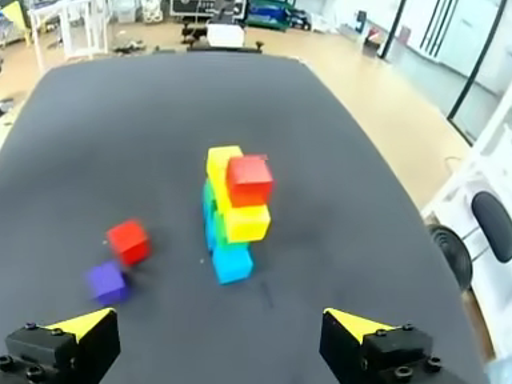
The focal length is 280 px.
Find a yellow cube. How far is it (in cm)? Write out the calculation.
Pixel: (246, 224)
Endpoints: (225, 226), (270, 222)
Size in the image = sqrt((270 - 225)^2 + (226 - 222)^2) = 45 px
True size: about 3.7 cm
Depth = focal length * true size / size in the image = 280 * 3.7 / 45 = 23.0 cm
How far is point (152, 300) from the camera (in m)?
0.260
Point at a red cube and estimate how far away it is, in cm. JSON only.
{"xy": [128, 238], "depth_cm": 26.5}
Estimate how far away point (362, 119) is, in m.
2.027
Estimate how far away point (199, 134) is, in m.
0.421
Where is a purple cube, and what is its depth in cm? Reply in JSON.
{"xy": [110, 290], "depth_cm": 23.0}
